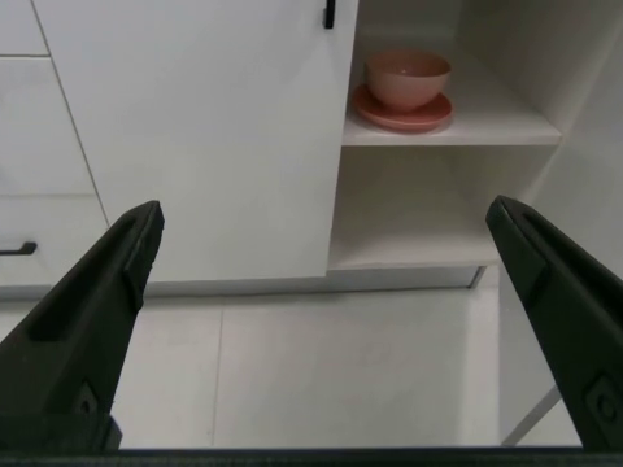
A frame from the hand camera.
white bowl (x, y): white bowl not visible
distance camera to the bowl: 0.678 metres
